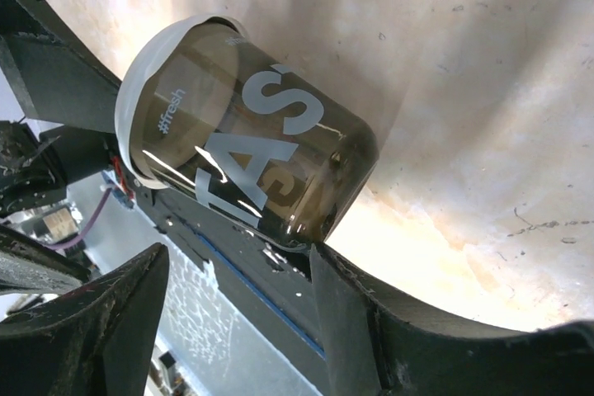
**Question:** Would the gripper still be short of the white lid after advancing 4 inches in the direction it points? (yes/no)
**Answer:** No.

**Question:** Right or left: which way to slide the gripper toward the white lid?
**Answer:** Left.

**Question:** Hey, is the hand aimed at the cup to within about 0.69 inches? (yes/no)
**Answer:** No.

